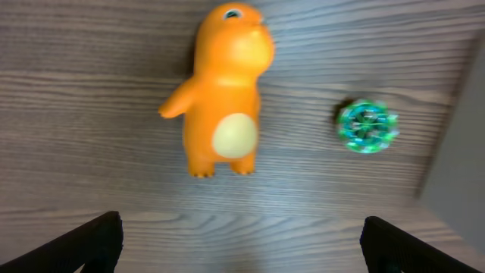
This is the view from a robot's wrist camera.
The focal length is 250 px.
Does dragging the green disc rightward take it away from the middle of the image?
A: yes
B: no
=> A
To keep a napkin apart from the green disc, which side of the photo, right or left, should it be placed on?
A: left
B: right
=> A
